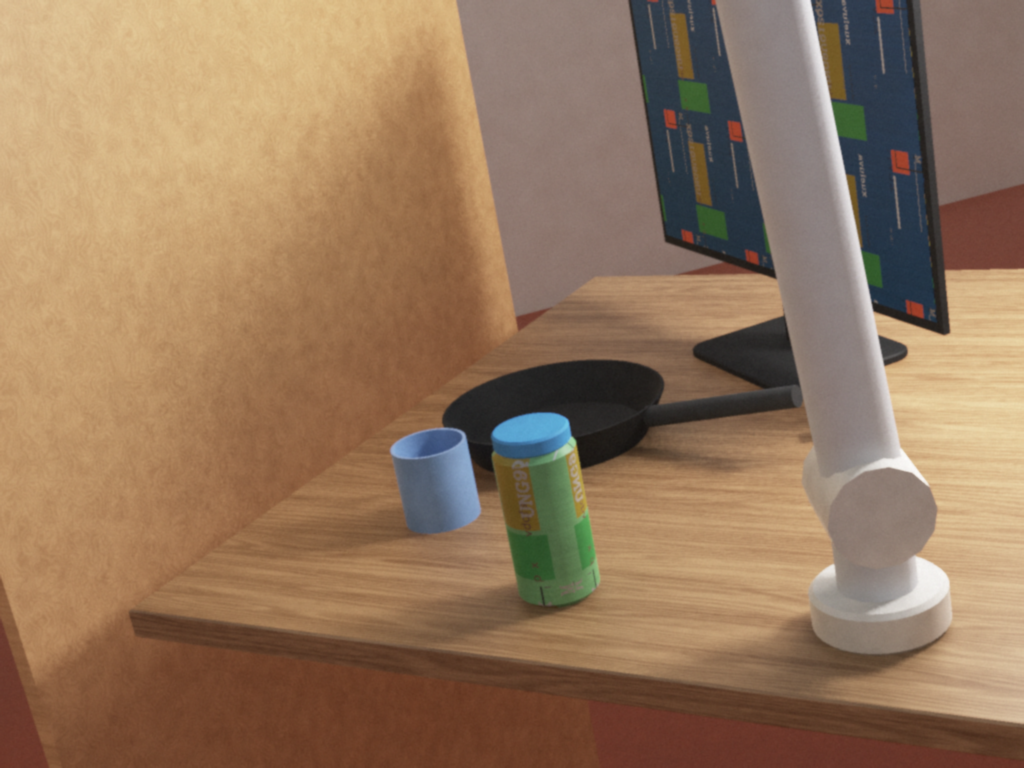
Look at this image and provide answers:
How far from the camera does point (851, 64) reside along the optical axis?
1.531m

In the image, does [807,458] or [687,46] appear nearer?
[807,458]

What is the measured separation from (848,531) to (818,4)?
2.089 feet

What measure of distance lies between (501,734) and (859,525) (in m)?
1.315

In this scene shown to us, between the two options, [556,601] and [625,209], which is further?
[625,209]

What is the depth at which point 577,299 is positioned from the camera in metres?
2.165

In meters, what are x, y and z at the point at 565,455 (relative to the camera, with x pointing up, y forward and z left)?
(-0.058, 1.291, -0.044)

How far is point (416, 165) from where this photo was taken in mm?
2136

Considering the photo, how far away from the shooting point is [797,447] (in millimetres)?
1557

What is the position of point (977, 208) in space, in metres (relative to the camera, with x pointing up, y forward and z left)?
(0.614, 5.526, -1.630)

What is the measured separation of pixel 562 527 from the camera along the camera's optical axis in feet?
4.274

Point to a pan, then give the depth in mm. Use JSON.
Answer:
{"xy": [595, 406], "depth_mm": 1753}

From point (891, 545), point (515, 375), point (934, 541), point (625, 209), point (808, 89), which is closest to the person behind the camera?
point (808, 89)

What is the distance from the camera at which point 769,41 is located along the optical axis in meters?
1.035

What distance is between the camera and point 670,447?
1.615 metres

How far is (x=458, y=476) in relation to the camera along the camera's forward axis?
1.509 m

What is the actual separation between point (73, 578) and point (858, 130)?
0.913 meters

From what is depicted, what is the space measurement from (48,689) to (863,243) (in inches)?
37.08

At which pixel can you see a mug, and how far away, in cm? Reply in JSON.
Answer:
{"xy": [435, 480], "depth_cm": 150.0}
